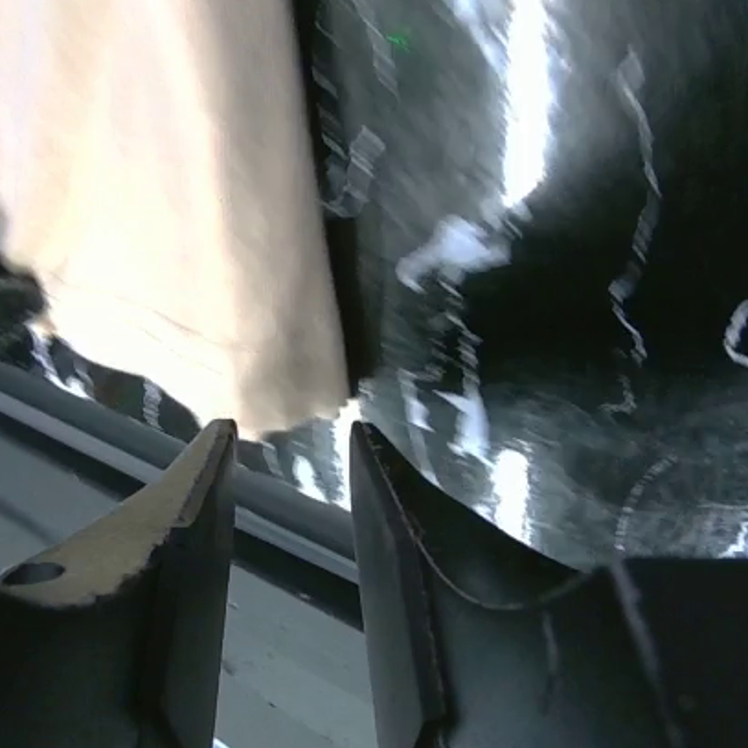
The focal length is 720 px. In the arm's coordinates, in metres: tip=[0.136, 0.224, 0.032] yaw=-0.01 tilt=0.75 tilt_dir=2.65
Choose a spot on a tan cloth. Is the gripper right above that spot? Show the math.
Tan cloth: pixel (57, 79)
Going straight down, the gripper lands at: (341, 401)
Gap right in the image ≈ -0.078 m
Gap up in the image ≈ 0.060 m
Image right, in the arm's axes = (cos(yaw), sin(yaw)) = (cos(-0.01), sin(-0.01)) = (1.000, -0.010)
Image up, in the arm's axes = (-sin(yaw), cos(yaw)) = (0.010, 1.000)
Move = gap right × image right + gap up × image up = -0.078 × (1.000, -0.010) + 0.060 × (0.010, 1.000) = (-0.077, 0.061) m
Goal = tip + move = (0.136, 0.224) + (-0.077, 0.061) = (0.059, 0.285) m
Distance to move = √((-0.077)² + 0.061²) = 0.098 m
Lined up (within 0.02 m)? 0.098 ≥ 0.02, so no
